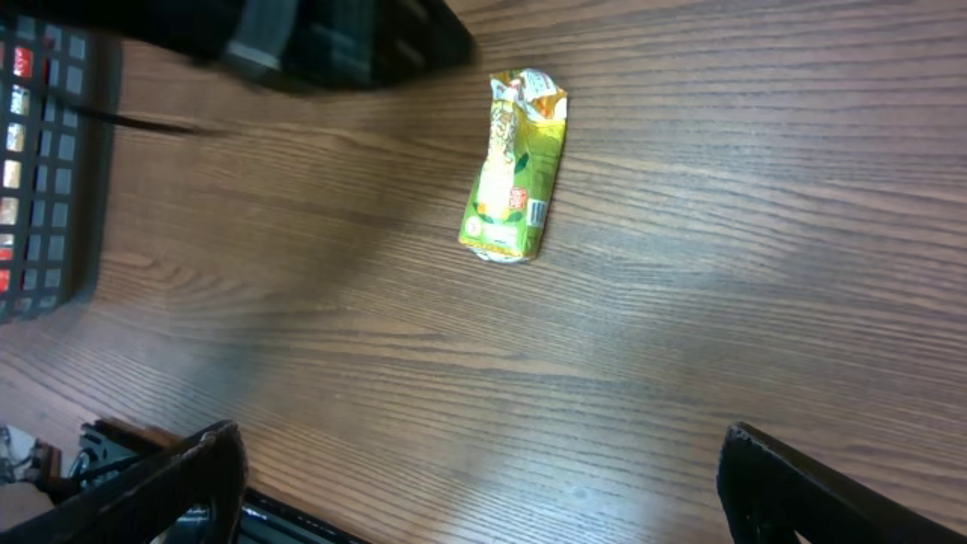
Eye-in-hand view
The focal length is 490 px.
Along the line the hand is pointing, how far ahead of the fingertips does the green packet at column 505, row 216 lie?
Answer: Approximately 0.265 m.
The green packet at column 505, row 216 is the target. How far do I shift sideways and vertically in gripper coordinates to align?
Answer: 0.017 m to the right / 0.041 m down.
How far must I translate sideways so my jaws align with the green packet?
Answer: 0.017 m to the right.
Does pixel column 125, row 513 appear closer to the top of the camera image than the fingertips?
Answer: No.
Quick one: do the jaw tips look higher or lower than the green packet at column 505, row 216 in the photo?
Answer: Lower.
